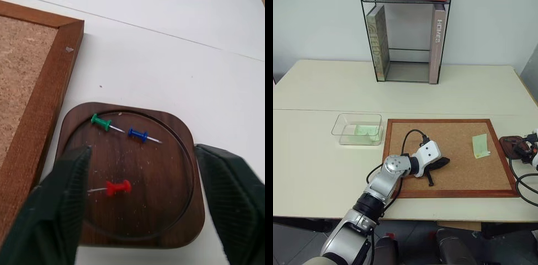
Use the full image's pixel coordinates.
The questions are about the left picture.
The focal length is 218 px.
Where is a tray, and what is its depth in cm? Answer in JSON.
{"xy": [179, 221], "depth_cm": 12.5}
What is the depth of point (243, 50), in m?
0.258
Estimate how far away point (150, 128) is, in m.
0.158
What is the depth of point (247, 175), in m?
0.070
